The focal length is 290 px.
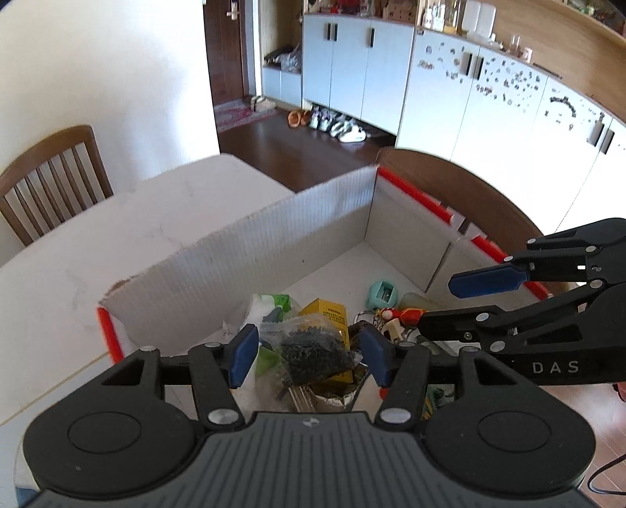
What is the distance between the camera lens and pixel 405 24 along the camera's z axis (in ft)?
4.140

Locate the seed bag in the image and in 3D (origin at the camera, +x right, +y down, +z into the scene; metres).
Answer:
[313, 352], at (0.002, 0.060, 0.186)

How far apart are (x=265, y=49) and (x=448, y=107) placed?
1.899m

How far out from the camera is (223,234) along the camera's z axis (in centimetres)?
21.3

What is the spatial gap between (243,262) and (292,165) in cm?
174.6

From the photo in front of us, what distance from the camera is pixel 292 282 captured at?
309 millimetres

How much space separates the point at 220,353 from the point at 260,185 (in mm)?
365

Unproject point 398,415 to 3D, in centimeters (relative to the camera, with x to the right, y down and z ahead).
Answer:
(2.0, 3.5, 5.7)

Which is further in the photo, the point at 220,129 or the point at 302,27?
the point at 220,129

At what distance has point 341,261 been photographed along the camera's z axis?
13.14 inches

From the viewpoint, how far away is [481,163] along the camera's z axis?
4.765 feet

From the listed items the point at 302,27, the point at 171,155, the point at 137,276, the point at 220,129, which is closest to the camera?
the point at 137,276

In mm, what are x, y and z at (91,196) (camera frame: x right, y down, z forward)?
(-808, -237, 842)

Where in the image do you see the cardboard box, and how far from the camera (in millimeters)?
(313, 219), 270 millimeters

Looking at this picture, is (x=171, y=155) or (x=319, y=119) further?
(x=319, y=119)

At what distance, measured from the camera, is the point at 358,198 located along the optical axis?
0.951ft

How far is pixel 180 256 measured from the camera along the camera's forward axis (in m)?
0.197

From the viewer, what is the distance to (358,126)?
207.0cm

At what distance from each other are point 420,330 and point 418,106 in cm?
182.8
